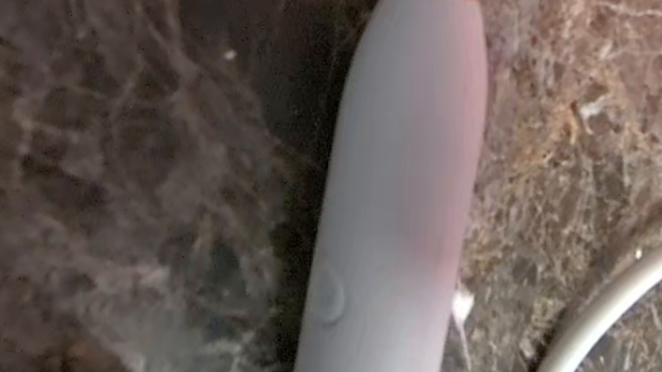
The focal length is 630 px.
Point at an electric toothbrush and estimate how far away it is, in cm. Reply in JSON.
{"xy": [412, 99], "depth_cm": 9.1}
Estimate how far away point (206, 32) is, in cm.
9.2
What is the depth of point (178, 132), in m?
0.092
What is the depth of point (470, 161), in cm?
9.7
